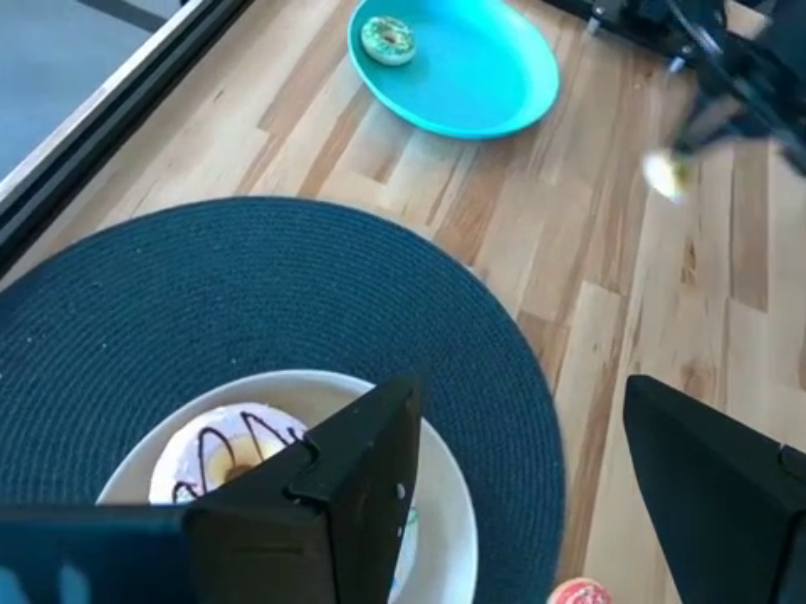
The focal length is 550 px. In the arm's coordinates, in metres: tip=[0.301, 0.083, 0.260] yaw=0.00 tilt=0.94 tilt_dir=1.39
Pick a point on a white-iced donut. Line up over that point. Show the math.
White-iced donut: at (240, 433)
Going straight down, the gripper lands at: (402, 570)
Gap right in the image ≈ -0.099 m
Gap up in the image ≈ 0.060 m
Image right, in the arm's axes = (cos(yaw), sin(yaw)) = (cos(0.00), sin(0.00)) = (1.000, 0.000)
Image up, in the arm's axes = (-sin(yaw), cos(yaw)) = (0.000, 1.000)
Move = gap right * image right + gap up * image up = -0.099 * (1.000, 0.000) + 0.060 * (0.000, 1.000) = (-0.099, 0.060) m
Target = tip + move = (0.301, 0.083) + (-0.099, 0.060) = (0.202, 0.143) m
Length of the move = sqrt((-0.099)^2 + 0.060^2) = 0.116 m
Already lined up (within 0.02 m)? 0.116 >= 0.02, so no
